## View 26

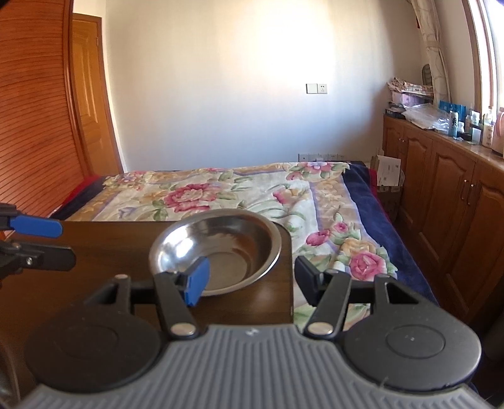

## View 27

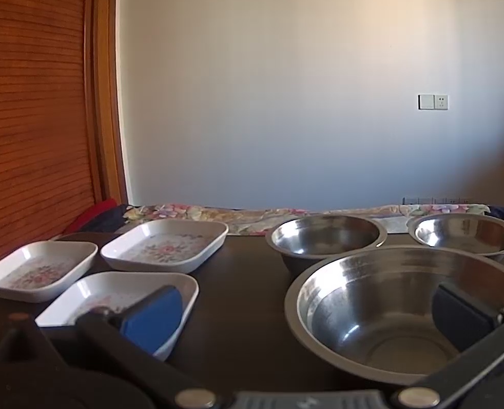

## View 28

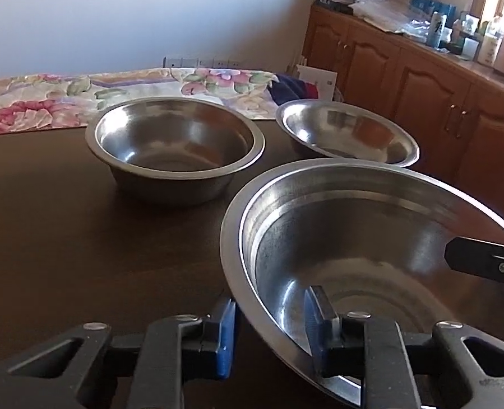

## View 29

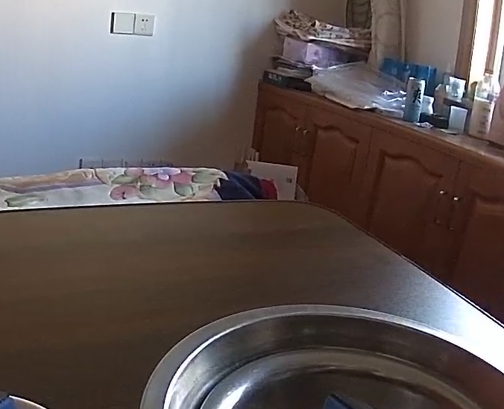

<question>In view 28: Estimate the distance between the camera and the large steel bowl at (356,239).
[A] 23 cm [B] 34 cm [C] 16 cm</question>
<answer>A</answer>
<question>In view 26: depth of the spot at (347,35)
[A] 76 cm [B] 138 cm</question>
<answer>B</answer>
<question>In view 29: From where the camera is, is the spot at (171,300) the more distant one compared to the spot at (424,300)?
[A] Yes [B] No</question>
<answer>B</answer>
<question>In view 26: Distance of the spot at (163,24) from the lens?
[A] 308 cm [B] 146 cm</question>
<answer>B</answer>
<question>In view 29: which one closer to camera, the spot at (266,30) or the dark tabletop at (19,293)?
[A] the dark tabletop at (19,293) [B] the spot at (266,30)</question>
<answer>A</answer>
